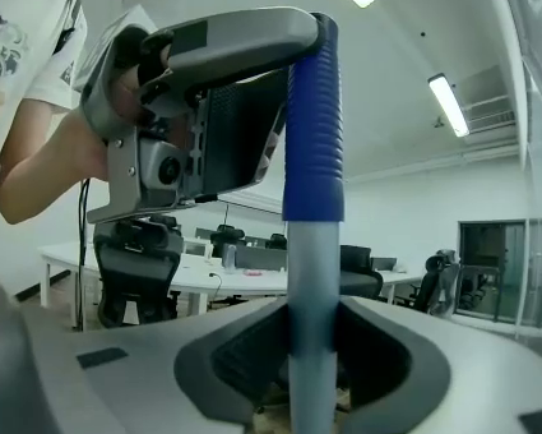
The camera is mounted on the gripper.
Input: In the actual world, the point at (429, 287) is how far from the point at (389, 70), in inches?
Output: Close to 116.0 inches.
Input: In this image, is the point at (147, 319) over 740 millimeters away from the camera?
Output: yes
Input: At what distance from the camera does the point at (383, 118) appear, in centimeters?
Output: I'd say 292.3 centimeters.
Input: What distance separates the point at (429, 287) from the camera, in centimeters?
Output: The depth is 136.1 centimeters.
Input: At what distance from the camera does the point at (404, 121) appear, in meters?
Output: I'd say 2.782 meters.
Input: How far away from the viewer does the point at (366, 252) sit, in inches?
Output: Around 49.1 inches.
